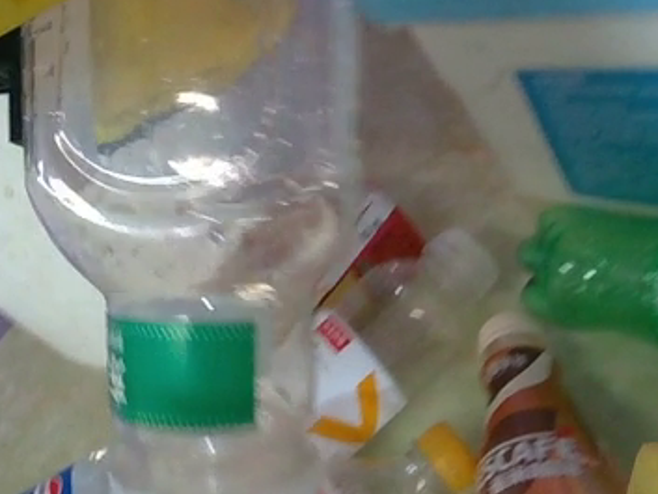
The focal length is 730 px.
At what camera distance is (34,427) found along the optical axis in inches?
21.76

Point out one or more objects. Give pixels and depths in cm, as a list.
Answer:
- green label (191, 353): 12.2 cm

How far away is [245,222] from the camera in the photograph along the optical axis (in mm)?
121

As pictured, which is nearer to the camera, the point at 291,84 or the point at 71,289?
the point at 291,84

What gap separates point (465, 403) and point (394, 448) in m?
0.044

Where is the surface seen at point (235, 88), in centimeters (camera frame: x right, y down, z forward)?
(-1.6, -2.6, 11.9)

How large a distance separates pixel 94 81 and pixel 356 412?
0.920 feet

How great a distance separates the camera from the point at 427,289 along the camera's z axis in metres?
0.416

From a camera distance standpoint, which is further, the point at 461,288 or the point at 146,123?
the point at 461,288

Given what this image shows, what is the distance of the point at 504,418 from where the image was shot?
1.068ft

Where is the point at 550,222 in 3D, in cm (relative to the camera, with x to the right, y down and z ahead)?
(11.0, -1.3, 37.7)

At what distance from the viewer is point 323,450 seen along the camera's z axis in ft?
1.204

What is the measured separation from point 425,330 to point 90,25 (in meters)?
0.320

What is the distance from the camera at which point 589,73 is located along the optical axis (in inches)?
13.34

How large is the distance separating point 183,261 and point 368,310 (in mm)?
307

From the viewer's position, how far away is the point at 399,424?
1.329 ft

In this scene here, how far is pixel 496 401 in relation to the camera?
1.113ft
